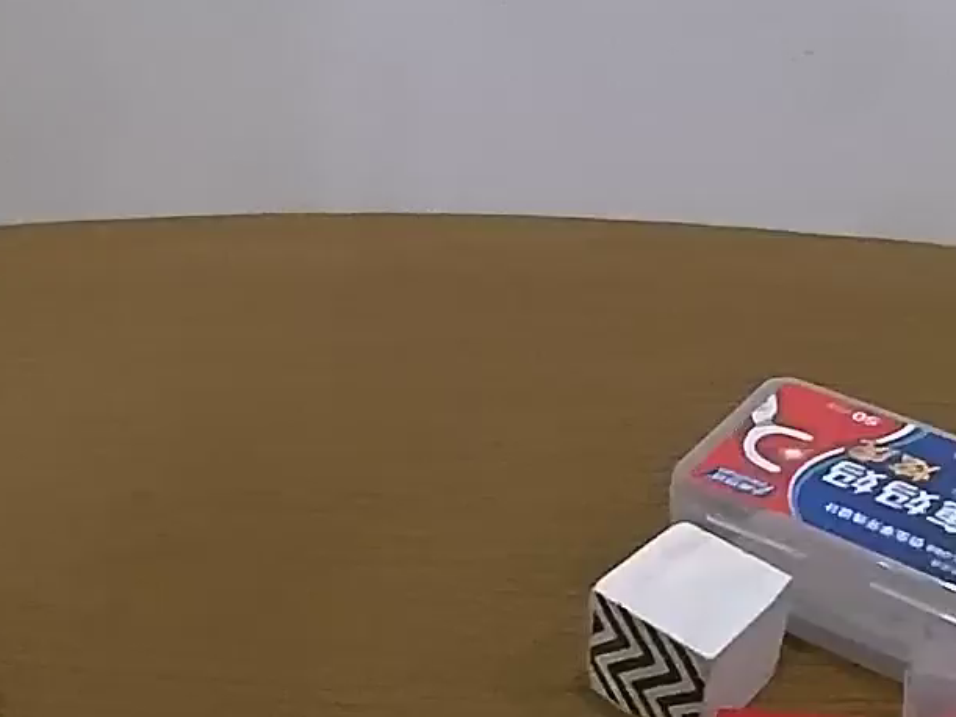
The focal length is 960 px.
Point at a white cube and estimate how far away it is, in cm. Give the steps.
Pixel: (690, 616)
Edge pixels: (628, 713), (738, 548)
Size in pixels = √((738 - 628)² + (713 - 548)²) = 198 px
True size ≈ 3.6 cm
Distance from the camera = focal length · true size / size in pixels = 960 · 3.6 / 198 = 17.5 cm
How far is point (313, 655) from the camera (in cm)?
18.7
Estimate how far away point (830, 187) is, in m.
0.392
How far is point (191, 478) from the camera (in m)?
0.231
